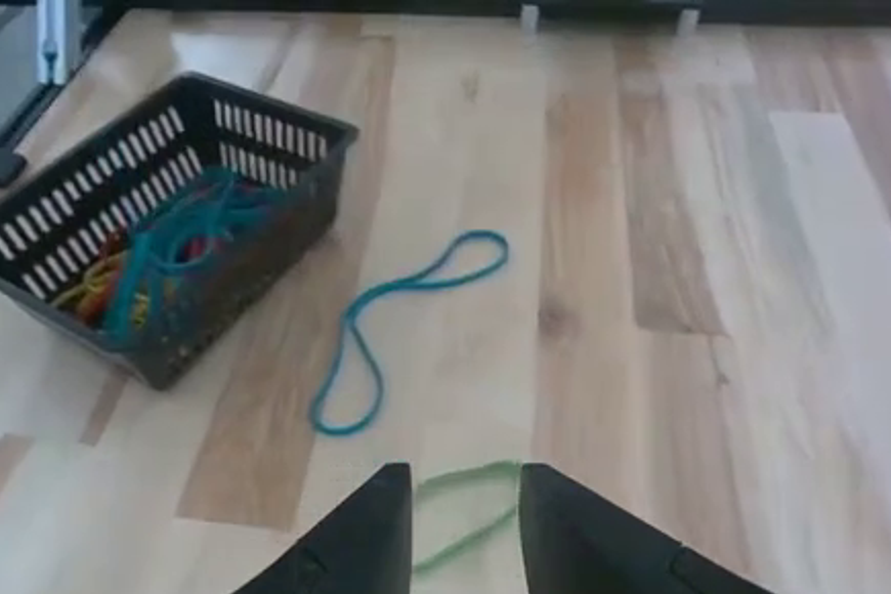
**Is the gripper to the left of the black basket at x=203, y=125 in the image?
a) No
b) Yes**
a

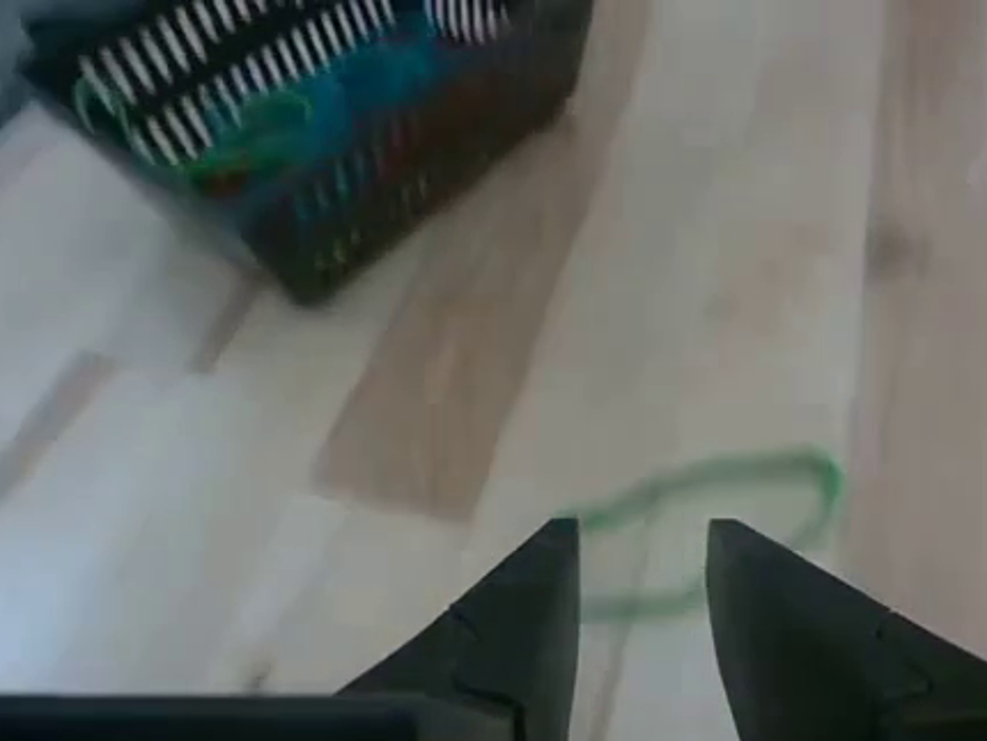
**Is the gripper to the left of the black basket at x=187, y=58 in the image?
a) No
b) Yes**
a

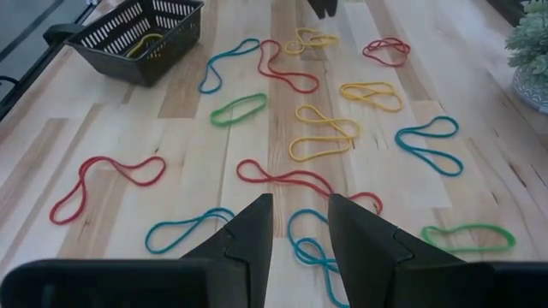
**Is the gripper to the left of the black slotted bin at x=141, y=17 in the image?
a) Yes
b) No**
b

